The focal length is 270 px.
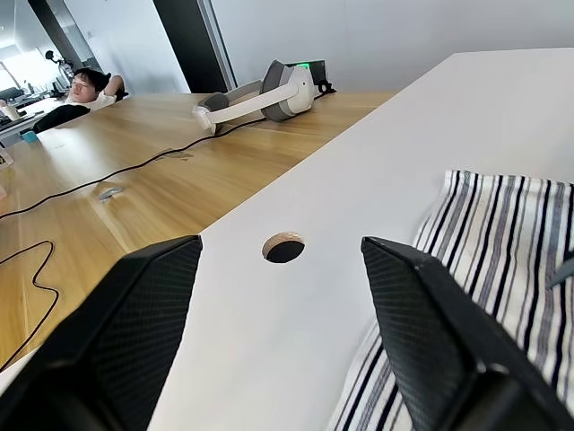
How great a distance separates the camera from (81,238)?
432 millimetres

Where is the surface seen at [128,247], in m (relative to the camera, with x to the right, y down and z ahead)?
(-0.226, 0.022, 0.382)

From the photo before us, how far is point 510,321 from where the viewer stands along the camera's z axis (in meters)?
0.19

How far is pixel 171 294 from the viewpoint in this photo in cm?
7.9

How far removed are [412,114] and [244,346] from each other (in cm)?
46.2

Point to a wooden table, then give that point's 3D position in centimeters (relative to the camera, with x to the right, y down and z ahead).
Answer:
[108, 171], at (-42.9, -14.3, 64.3)

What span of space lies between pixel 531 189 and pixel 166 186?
528 mm

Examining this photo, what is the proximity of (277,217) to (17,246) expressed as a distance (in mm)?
473

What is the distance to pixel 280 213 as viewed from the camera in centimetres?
34.9

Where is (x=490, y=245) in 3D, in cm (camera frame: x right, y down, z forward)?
(17.4, 1.2, 23.6)

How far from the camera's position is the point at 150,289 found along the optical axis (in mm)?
68

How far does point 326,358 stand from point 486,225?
192 millimetres

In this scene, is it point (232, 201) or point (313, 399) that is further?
point (232, 201)

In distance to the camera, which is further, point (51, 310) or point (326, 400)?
point (51, 310)

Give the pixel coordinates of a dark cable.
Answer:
[90,183]

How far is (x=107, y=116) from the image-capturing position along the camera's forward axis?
3.878 ft

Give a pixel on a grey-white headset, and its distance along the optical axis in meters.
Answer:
(261, 95), 0.554 meters

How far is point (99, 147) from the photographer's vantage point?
0.82 m

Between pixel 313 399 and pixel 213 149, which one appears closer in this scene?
pixel 313 399

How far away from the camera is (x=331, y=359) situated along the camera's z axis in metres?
0.20
